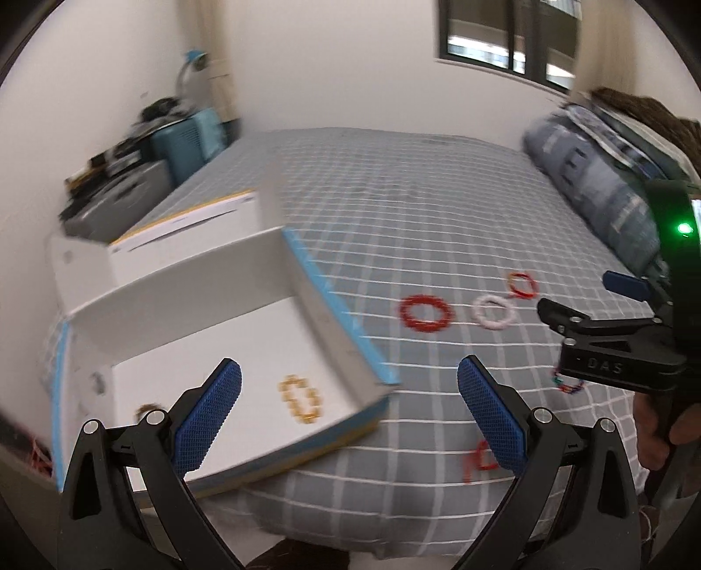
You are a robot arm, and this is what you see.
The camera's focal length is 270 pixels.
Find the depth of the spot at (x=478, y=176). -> In camera coordinates, the spot at (x=478, y=176) has a depth of 82.3 centimetres.
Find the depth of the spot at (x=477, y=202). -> In camera coordinates, the spot at (x=477, y=202) has a depth of 69.0 centimetres.
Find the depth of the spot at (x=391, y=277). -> In camera coordinates, the spot at (x=391, y=277) has a depth of 43.5 centimetres.
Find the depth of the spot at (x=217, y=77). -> In camera coordinates, the spot at (x=217, y=77) has a depth of 84.6 centimetres.
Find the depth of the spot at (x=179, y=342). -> In camera coordinates, the spot at (x=179, y=342) has a depth of 32.7 centimetres.
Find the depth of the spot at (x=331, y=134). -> In camera coordinates, the spot at (x=331, y=134) has a depth of 104.7 centimetres.
